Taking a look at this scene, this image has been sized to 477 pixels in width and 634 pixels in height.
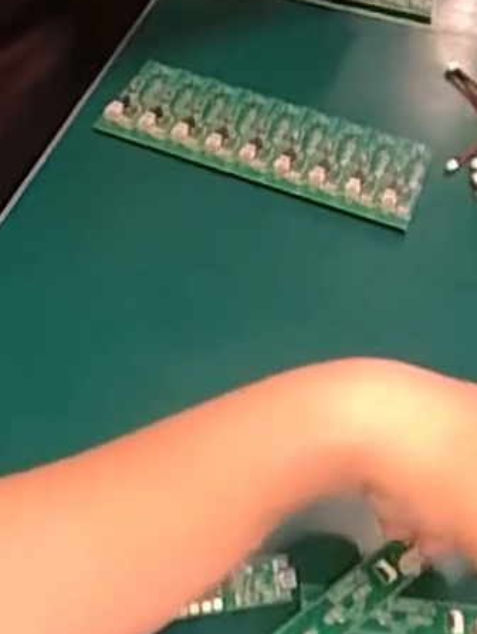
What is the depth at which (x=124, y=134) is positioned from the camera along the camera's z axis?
1.801 feet

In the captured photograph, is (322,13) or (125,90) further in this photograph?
(322,13)

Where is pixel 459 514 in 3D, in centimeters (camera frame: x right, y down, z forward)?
(7.0, 6.3, 29.9)

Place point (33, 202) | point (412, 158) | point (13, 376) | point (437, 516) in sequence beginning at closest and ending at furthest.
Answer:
point (437, 516) → point (412, 158) → point (33, 202) → point (13, 376)

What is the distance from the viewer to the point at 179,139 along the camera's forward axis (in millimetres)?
545

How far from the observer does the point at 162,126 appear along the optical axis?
554 mm

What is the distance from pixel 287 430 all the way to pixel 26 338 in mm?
456

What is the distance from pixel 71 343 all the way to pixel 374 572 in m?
0.37

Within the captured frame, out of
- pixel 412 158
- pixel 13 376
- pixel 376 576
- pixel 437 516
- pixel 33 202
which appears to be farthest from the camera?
pixel 13 376

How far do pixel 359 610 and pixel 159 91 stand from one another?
34.6 cm

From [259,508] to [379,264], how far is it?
0.29m

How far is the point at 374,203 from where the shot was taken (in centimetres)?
52.1

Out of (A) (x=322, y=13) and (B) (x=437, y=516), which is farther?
(A) (x=322, y=13)

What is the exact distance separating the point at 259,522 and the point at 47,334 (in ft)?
1.42

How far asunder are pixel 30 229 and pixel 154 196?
0.378ft

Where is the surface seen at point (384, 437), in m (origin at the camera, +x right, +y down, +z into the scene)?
(0.044, 0.037, 0.283)

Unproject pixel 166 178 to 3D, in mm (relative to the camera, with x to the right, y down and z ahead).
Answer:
(-44, -86, 563)

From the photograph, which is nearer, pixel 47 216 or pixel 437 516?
pixel 437 516

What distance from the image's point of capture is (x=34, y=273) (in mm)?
673

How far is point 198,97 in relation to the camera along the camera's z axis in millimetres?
579

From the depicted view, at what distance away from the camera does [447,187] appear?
56.3cm

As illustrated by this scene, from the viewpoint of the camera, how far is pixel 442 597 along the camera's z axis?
374 mm

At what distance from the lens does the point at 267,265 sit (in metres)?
0.59
